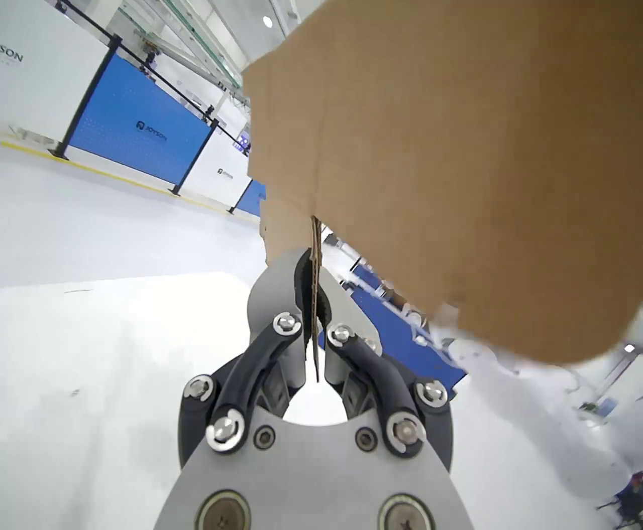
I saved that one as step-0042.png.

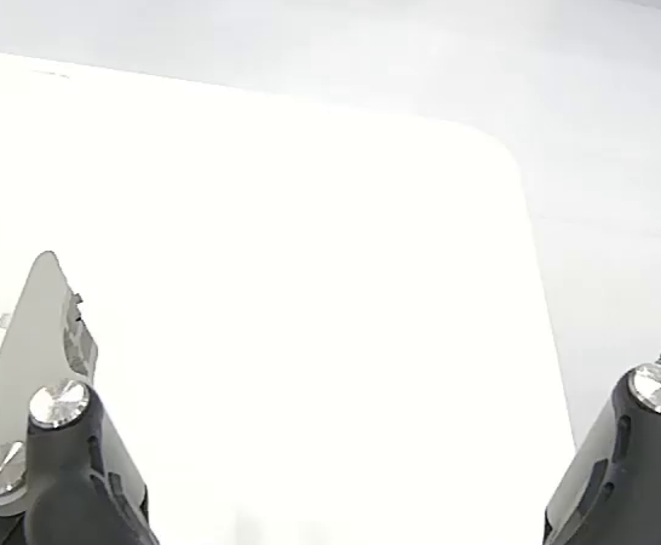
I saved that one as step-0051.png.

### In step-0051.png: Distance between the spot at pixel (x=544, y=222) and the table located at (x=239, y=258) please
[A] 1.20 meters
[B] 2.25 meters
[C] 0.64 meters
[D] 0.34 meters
[A]

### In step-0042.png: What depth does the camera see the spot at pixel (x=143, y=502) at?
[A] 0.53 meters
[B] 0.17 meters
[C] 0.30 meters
[B]

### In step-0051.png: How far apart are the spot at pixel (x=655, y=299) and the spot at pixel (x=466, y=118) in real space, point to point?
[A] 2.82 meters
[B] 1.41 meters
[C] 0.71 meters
[C]

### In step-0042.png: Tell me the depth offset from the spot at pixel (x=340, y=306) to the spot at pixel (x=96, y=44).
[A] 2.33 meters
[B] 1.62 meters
[B]

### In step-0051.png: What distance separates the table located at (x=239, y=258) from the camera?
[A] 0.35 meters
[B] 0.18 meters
[A]

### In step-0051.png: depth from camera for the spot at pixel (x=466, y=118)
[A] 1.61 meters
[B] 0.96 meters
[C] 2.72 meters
[A]

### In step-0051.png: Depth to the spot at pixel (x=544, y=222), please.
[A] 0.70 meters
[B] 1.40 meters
[B]

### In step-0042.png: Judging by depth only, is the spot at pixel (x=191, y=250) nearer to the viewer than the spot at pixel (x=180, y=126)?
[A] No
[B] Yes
[B]

